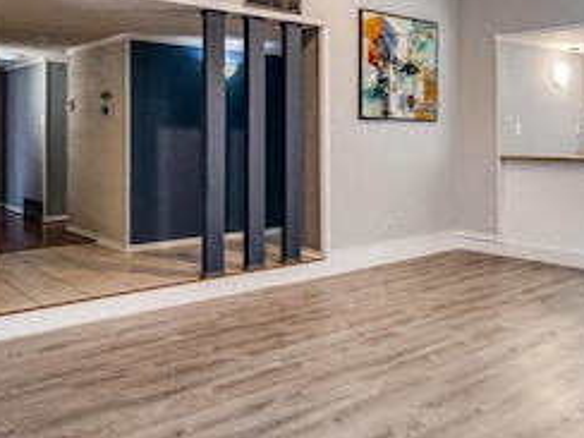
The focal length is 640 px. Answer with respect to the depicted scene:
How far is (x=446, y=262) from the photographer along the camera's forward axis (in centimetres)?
600

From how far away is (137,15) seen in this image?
5.65 meters

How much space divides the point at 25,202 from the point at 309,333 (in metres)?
7.78

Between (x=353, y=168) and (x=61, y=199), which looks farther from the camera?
(x=61, y=199)

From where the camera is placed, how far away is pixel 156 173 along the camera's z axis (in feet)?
24.0

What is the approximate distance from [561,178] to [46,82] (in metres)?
7.16

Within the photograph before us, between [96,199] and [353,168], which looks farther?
[96,199]

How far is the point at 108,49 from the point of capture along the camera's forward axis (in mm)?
7454

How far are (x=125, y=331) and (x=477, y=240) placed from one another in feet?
11.4

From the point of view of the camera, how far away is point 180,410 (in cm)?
324

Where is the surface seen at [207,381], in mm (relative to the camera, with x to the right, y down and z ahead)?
(-370, 788, 3561)

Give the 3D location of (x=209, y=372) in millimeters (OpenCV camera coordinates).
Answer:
(-373, 770, 3694)

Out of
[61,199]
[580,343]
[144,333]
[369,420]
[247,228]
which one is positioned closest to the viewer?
[369,420]

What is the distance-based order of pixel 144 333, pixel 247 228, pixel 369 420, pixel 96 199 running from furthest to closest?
pixel 96 199 > pixel 247 228 > pixel 144 333 > pixel 369 420

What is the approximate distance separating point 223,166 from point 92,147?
10.4 ft

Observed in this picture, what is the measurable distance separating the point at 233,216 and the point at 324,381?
14.8 ft

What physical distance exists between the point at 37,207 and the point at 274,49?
4909 millimetres

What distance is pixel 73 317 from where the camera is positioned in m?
4.83

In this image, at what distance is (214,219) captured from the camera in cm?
531

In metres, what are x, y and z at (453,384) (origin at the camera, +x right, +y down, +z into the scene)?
(0.82, 0.80, 3.19)

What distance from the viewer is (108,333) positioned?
4.54 m

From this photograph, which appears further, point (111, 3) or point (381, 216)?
point (381, 216)

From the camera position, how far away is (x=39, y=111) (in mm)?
9961
